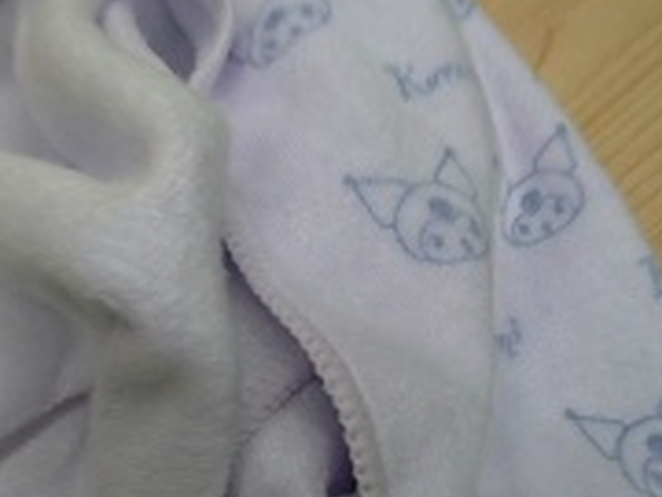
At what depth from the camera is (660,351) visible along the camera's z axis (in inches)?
6.82

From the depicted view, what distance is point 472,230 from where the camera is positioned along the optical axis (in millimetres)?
154

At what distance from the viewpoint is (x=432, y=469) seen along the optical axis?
0.127 m

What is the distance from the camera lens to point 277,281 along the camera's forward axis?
0.136 m

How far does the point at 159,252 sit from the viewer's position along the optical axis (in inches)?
4.65

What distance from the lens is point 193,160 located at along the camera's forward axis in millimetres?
131

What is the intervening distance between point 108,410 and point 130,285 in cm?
2.3

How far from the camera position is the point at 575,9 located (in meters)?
0.286

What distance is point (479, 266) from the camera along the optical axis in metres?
0.151

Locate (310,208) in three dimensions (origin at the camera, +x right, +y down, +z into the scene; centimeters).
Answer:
(-0.4, -0.7, 14.7)

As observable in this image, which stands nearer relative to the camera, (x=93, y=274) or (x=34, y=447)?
(x=93, y=274)

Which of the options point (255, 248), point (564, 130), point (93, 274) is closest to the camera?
point (93, 274)

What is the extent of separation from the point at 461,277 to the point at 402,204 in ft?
0.057

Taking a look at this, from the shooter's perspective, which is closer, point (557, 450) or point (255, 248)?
point (255, 248)

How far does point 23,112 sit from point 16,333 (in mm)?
68

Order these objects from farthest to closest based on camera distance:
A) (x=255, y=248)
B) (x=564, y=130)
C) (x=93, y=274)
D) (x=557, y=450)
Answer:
(x=564, y=130)
(x=557, y=450)
(x=255, y=248)
(x=93, y=274)

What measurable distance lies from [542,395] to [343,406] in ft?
0.194

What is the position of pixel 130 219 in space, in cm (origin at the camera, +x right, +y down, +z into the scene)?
(-3.1, -0.4, 12.0)

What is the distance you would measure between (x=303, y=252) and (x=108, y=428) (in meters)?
0.045

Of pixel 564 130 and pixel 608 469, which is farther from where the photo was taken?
pixel 564 130

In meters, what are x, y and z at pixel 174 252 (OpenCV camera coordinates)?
(-0.024, 0.001, 0.119)

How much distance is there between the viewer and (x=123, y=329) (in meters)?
0.118
